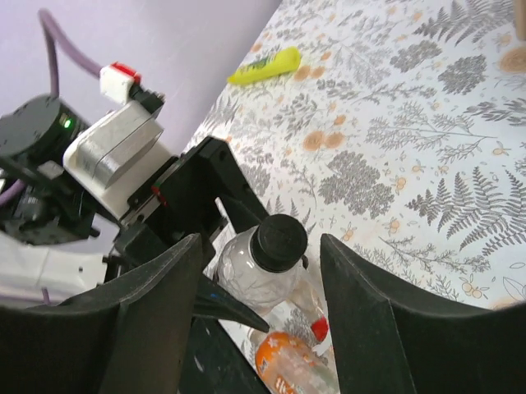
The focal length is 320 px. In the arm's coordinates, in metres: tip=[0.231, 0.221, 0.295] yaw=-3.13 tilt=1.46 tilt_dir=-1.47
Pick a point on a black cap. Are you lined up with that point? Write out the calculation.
Black cap: pixel (282, 240)
Where the gripper would land if lowered vertically: (428, 330)
Error right in the image ≈ -0.007 m
Error up in the image ≈ 0.012 m
Image right, in the arm's axes = (cos(yaw), sin(yaw)) = (cos(-3.13), sin(-3.13)) = (-1.000, -0.012)
Image up, in the arm's axes = (-sin(yaw), cos(yaw)) = (0.012, -1.000)
Move = error right × image right + error up × image up = -0.007 × (-1.000, -0.012) + 0.012 × (0.012, -1.000) = (0.007, -0.012) m
Goal = tip + move = (0.231, 0.221) + (0.007, -0.012) = (0.238, 0.209) m
Distance to move = √(0.007² + (-0.012)²) = 0.014 m
Lined up (within 0.02 m)? 0.014 < 0.02, so yes
